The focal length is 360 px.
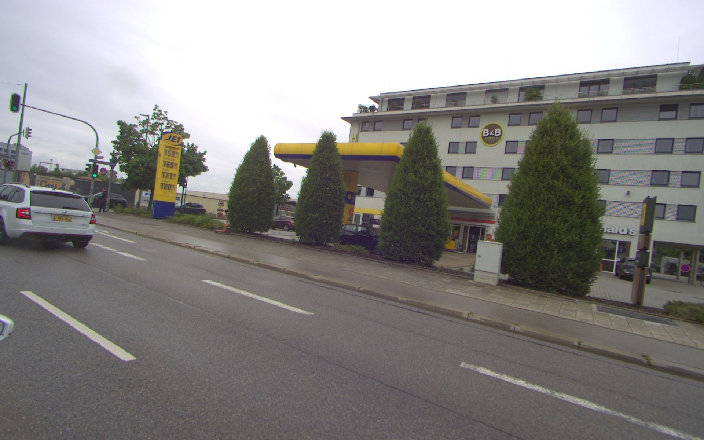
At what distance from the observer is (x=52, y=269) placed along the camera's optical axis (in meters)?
6.79

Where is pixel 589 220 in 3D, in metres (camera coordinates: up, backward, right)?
(0.29, -11.26, 7.35)

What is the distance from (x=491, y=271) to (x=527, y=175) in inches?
139

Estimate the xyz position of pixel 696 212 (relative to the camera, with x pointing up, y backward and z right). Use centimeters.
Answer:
(133, -2960, 2801)

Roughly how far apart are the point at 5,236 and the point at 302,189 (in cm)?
1097

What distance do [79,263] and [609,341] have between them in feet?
36.6

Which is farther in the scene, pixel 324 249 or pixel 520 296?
pixel 324 249

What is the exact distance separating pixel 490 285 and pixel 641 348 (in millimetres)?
5068

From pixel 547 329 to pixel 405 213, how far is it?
7693 millimetres

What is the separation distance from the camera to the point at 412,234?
14291mm

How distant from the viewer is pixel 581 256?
37.0 ft

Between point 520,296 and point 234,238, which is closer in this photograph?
point 520,296

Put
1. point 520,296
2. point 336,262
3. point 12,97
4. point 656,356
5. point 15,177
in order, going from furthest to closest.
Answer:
point 15,177, point 12,97, point 336,262, point 520,296, point 656,356

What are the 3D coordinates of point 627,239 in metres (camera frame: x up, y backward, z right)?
(-0.81, -31.83, 24.11)

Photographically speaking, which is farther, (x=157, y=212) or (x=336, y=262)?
(x=157, y=212)

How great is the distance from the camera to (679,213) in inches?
1285

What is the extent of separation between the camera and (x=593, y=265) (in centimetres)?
1131

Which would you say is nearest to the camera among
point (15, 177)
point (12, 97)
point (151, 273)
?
point (151, 273)

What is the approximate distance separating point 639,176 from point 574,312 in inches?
1189

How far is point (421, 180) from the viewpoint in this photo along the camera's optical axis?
14344 millimetres

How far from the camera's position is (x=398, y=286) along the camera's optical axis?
9965 mm

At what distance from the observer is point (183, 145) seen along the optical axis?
95.0 ft

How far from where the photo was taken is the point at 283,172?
138ft
